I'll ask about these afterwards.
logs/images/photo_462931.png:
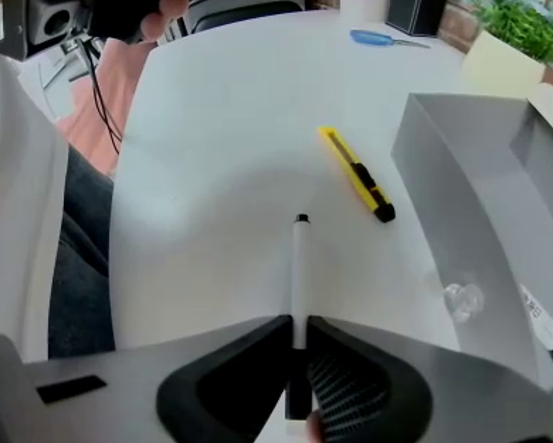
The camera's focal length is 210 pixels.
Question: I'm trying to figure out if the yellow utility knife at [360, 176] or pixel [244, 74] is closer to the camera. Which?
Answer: The yellow utility knife at [360, 176].

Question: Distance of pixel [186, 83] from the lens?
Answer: 26.3 cm.

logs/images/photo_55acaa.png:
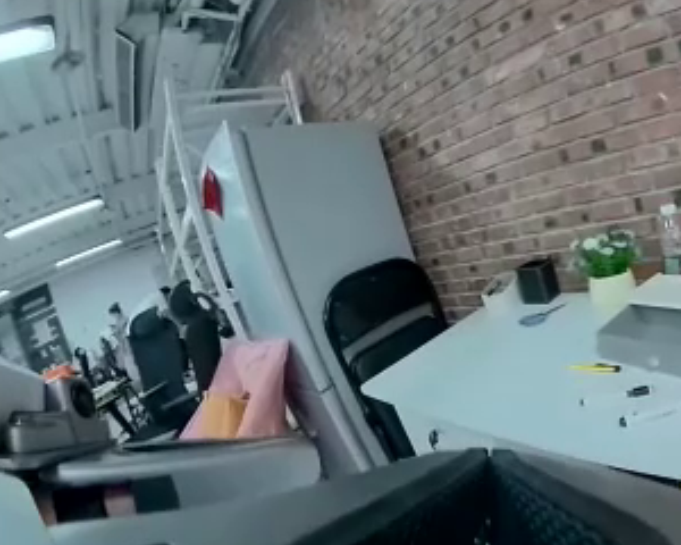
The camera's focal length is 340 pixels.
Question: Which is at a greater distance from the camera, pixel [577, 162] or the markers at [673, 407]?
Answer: Pixel [577, 162].

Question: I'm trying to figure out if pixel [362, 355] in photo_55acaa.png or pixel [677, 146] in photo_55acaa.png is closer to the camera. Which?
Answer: Pixel [677, 146] in photo_55acaa.png.

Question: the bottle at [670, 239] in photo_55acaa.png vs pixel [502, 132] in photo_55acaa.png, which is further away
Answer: Pixel [502, 132] in photo_55acaa.png.

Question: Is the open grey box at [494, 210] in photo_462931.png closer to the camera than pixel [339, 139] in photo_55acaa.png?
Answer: Yep.

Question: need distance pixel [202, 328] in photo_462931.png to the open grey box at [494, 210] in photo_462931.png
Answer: 21.6 cm.

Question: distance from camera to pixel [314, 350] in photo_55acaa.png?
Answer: 109.9 cm.

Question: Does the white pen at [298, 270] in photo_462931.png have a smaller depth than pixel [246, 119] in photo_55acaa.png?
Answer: Yep.

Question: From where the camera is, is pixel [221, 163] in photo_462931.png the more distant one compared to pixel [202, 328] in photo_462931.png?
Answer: Yep.

